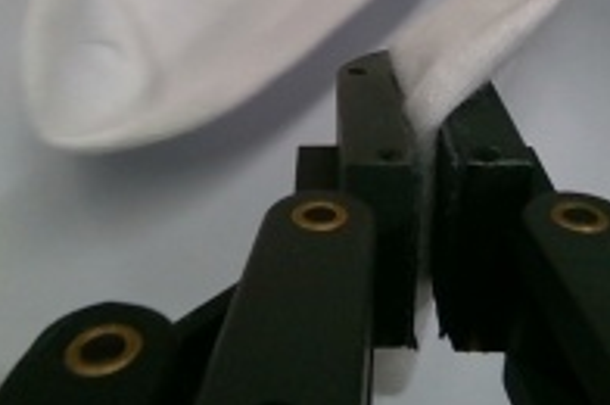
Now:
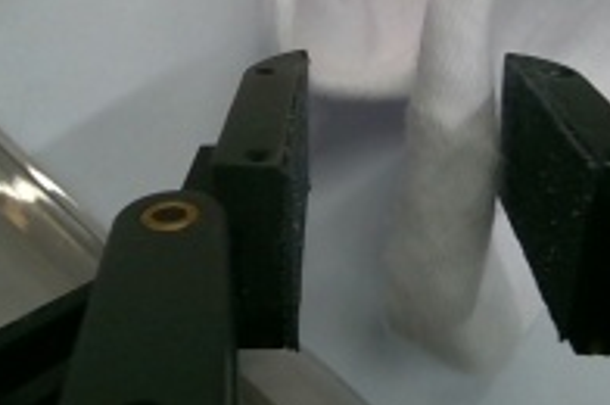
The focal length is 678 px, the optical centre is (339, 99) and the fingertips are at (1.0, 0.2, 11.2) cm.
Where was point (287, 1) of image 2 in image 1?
[35, 79]
